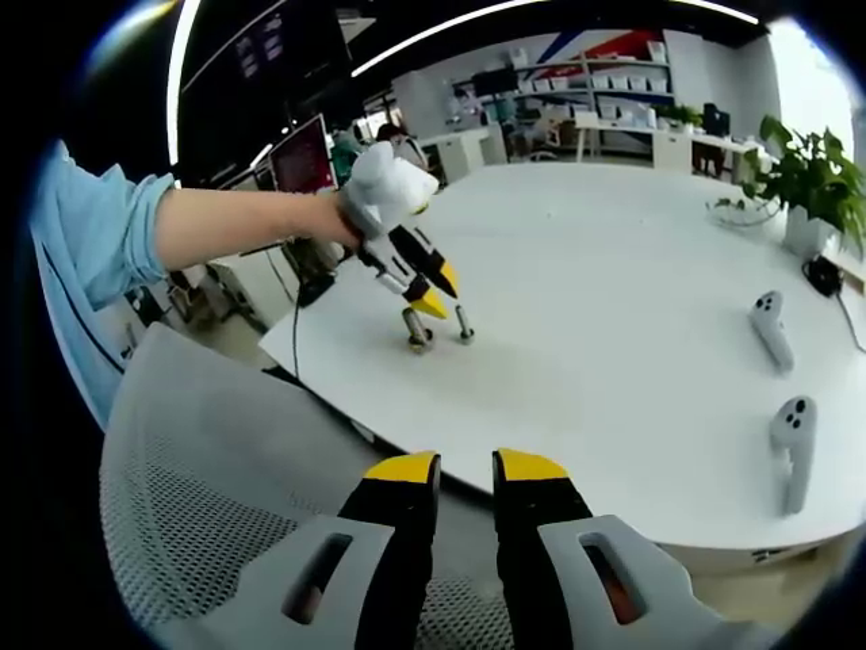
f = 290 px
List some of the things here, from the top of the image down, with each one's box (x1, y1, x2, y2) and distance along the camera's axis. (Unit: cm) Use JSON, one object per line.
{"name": "black computer monitor", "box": [269, 115, 337, 194], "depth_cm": 71.0}
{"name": "white cabinet", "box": [419, 125, 507, 184], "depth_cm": 320.9}
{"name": "metal bolt", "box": [402, 307, 433, 353], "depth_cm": 39.1}

